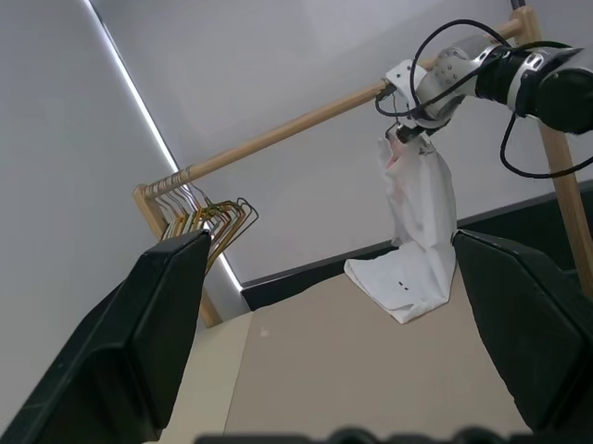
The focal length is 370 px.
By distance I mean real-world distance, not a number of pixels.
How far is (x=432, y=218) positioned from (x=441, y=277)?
94 millimetres

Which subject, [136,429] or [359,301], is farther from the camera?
[359,301]

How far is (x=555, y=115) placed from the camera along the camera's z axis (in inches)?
13.20

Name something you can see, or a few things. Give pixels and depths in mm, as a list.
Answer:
- wooden rack (279, 134): 674 mm
- shorts (417, 240): 621 mm

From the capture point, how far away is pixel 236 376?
22.95 inches

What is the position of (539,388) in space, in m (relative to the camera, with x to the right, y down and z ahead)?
(0.047, 0.032, 0.070)

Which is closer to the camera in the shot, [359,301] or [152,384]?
[152,384]

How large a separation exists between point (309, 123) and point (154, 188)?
0.34 m

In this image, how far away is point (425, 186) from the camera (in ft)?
1.91

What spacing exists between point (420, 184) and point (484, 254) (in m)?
0.53

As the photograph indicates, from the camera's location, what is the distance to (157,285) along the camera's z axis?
0.07 metres

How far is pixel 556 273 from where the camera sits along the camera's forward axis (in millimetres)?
72

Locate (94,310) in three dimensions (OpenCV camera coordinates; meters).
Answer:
(-0.037, 0.016, 0.066)

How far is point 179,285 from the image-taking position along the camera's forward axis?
78mm

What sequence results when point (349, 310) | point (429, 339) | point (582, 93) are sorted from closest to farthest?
point (582, 93) → point (429, 339) → point (349, 310)

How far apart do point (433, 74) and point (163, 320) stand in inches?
18.41

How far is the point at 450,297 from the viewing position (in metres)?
0.53

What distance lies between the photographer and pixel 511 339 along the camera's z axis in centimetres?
7.9
